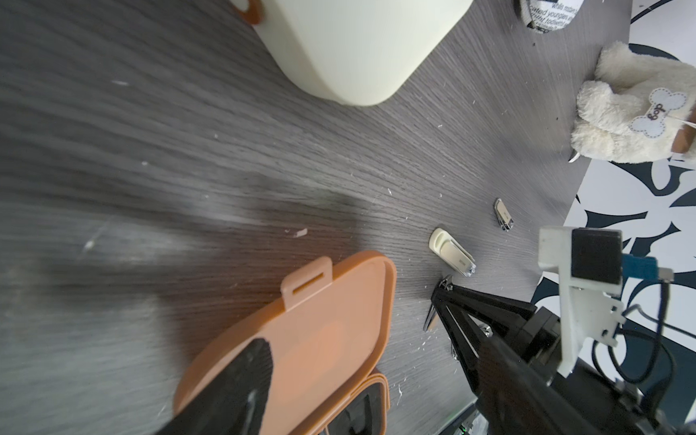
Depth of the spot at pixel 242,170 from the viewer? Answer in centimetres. Approximately 10.8 centimetres.
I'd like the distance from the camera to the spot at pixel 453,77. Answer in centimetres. Approximately 16.7 centimetres.
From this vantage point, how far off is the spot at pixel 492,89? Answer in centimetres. Approximately 20.2 centimetres.
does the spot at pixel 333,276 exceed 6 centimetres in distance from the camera Yes.
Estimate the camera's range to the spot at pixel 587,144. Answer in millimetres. Approximately 388 millimetres.
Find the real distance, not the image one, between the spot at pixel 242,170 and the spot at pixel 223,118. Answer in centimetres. Approximately 1.9 centimetres.
